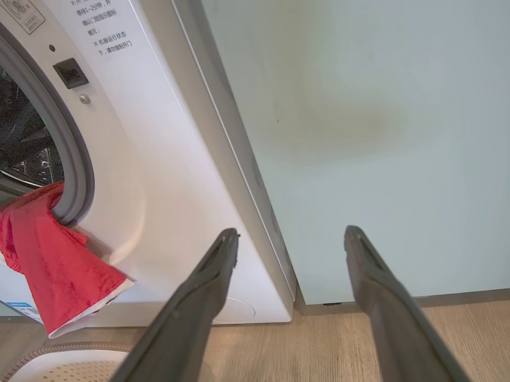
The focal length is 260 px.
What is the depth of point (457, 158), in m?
0.24
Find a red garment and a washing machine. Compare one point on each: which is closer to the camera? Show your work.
Red garment: pixel (71, 279), depth ≈ 35.0 cm
Washing machine: pixel (90, 98), depth ≈ 23.2 cm
Depths: 23.2 < 35.0
Closer: washing machine
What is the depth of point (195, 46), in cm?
19.5
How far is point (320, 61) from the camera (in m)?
0.19
